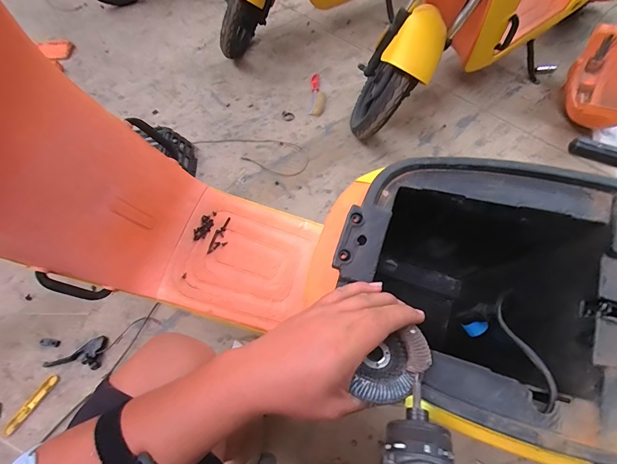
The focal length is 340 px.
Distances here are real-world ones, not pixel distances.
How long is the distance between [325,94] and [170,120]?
629 millimetres

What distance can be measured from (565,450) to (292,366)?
0.216 meters

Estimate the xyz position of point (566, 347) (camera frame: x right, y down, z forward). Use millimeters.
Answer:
(242, 108, 319)

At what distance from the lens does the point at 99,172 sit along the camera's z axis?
597mm

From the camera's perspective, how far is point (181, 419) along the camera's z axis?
0.267m

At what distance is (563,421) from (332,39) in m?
1.762

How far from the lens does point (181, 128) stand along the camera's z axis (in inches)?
50.13

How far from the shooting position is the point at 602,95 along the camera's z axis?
1328 mm

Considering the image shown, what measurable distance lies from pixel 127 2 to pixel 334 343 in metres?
2.389

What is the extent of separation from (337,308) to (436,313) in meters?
0.397

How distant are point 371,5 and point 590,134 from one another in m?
1.156

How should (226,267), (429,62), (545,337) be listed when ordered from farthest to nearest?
(429,62) → (226,267) → (545,337)

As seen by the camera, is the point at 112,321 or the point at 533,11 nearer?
the point at 112,321

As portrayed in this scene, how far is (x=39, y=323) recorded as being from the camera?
0.894 metres

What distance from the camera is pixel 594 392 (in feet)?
0.903

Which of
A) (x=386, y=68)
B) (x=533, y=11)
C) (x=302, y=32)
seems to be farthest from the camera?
(x=302, y=32)

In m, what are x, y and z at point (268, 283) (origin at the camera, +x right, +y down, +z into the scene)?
(-0.081, 0.105, 0.695)

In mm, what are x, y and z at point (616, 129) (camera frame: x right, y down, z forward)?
(1099, -365, 1216)

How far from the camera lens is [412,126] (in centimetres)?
129.9

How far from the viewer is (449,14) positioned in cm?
108.1

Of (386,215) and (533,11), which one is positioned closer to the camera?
(386,215)

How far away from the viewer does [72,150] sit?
1.751 feet

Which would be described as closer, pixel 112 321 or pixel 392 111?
pixel 112 321
